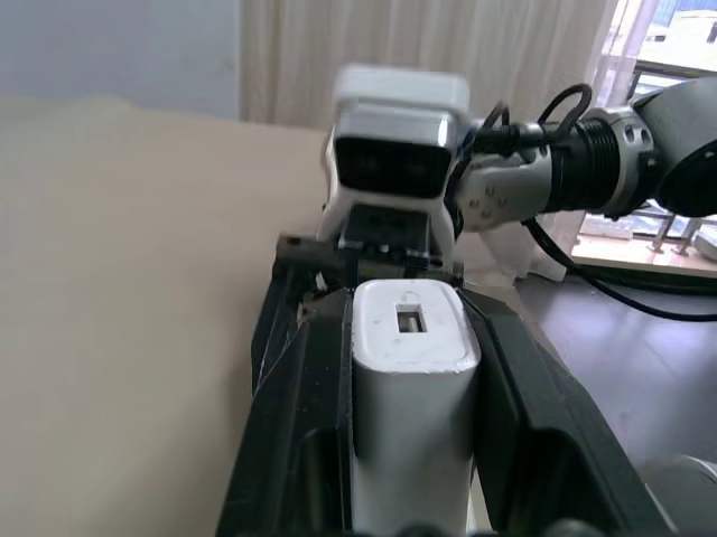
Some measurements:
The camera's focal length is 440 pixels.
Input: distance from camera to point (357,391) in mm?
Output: About 75 mm from the camera.
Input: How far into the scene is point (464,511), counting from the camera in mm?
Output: Close to 82 mm.
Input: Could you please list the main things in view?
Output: Robot arm, black gripper, white charger, table, curtain, window
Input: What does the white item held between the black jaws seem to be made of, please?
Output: Smooth, glossy plastic
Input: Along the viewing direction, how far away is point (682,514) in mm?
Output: Looks like 285 mm.
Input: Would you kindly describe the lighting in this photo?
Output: Daylight comes in through the window at the upper right, which looks very bright compared with the rest of the room.
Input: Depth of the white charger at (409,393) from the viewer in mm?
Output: 72 mm from the camera.
